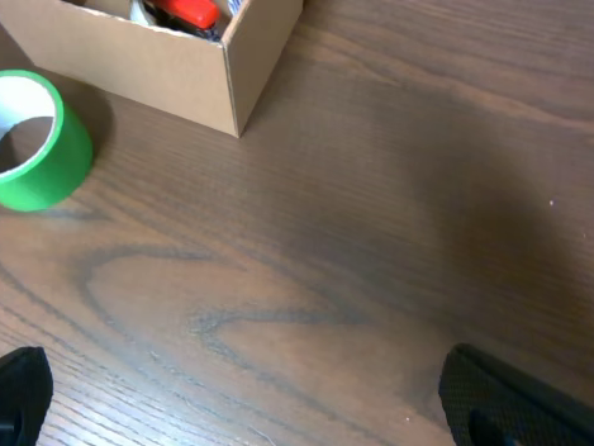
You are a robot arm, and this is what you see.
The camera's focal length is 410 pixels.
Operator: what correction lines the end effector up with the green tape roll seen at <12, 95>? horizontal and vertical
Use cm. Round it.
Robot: Left: 17 cm / up: 3 cm
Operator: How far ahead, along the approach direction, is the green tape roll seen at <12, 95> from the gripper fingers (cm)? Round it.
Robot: 24 cm
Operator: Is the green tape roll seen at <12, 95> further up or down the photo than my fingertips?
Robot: Up
